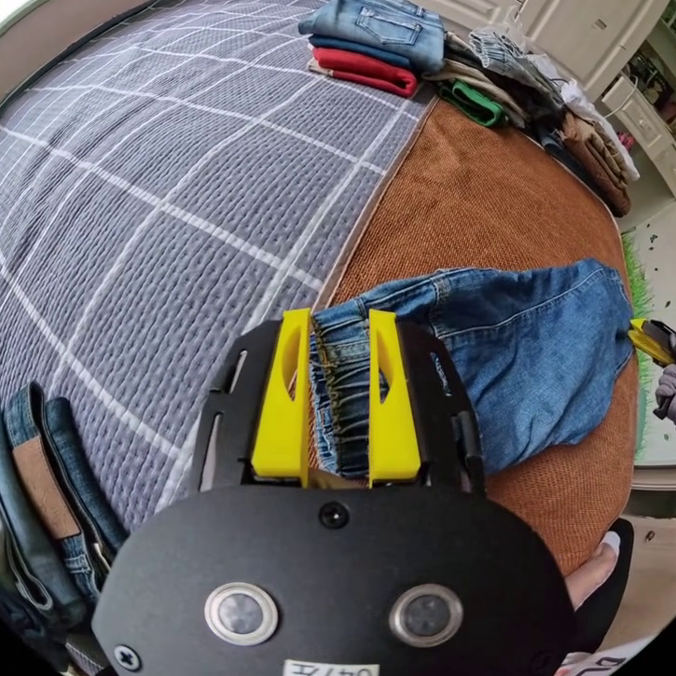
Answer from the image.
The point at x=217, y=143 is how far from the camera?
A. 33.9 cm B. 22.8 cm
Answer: A.
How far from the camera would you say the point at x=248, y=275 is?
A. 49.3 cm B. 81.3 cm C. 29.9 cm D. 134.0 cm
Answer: C.
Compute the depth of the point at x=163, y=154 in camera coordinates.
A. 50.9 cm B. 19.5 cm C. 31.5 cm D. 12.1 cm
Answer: C.
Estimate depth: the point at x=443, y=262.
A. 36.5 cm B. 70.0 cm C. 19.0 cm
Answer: A.
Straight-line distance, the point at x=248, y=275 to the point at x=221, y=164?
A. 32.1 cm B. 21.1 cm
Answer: B.
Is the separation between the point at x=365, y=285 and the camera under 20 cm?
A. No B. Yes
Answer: A.
